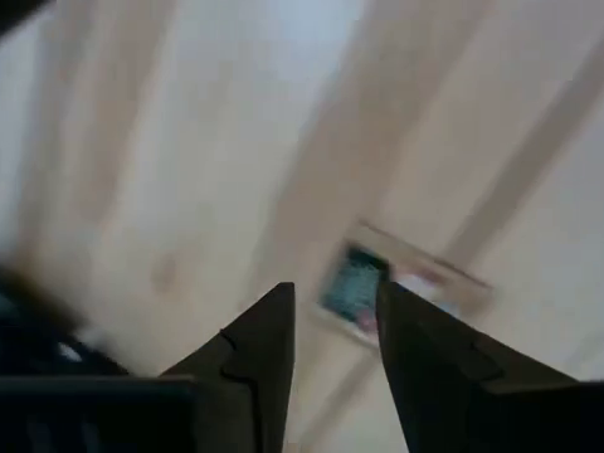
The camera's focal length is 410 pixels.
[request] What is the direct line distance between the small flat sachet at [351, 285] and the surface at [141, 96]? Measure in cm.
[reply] approximately 16.1 cm
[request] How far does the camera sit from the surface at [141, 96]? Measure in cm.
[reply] approximately 23.3 cm
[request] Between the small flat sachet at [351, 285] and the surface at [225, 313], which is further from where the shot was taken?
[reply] the surface at [225, 313]
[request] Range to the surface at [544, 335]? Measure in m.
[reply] approximately 0.206 m
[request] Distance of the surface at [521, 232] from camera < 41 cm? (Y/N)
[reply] Y
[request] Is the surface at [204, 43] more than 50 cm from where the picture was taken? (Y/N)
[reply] N
